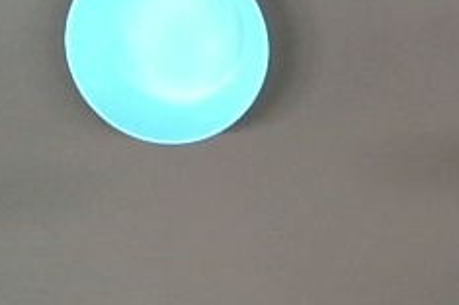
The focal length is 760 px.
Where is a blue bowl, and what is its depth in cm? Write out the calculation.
Location: (166, 43)
Edge pixels: (65, 45), (270, 45)
Size in the image = 270 - 65 = 205 px
True size ~ 12.4 cm
Depth = focal length * true size / size in the image = 760 * 12.4 / 205 = 46.0 cm
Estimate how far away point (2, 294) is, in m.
0.546
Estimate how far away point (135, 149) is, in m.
0.515
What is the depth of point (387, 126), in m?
0.514
